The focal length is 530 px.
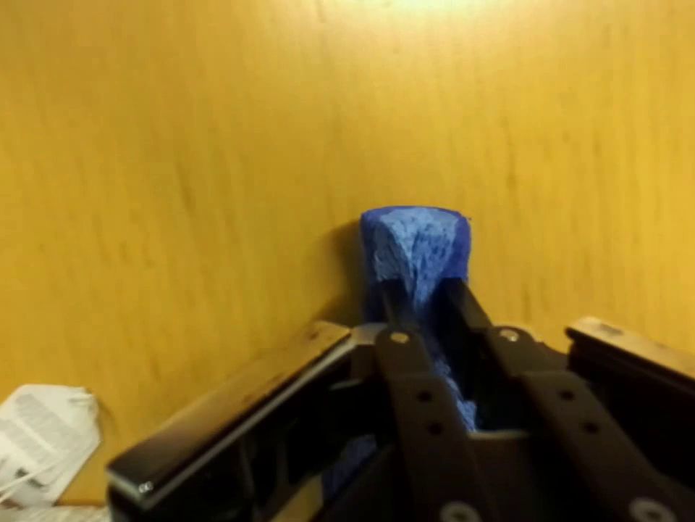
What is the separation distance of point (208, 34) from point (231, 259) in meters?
0.07

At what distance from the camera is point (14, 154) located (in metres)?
0.17

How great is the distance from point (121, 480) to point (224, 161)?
121mm

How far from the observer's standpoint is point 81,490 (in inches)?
7.71

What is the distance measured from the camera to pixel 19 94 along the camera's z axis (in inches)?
6.69

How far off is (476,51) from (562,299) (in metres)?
0.10

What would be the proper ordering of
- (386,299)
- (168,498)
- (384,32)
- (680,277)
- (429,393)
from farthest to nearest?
(680,277) > (384,32) > (386,299) > (429,393) > (168,498)

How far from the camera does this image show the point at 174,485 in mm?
81

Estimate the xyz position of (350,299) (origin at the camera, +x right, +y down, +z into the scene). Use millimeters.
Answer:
(1, 14, 194)

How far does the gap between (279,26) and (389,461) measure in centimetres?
14.2

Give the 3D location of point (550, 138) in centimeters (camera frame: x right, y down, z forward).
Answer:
(7.1, -4.3, 18.9)

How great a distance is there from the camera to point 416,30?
0.586 ft

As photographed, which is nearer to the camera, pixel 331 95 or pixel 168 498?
pixel 168 498

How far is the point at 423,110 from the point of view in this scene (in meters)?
0.18

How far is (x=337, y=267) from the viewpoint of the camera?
19.1 centimetres

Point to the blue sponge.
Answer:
[416, 236]

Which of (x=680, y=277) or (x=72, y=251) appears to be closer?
(x=72, y=251)

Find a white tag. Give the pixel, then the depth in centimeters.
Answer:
[43, 434], 18.9 centimeters

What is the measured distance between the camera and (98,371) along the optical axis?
18.9 centimetres
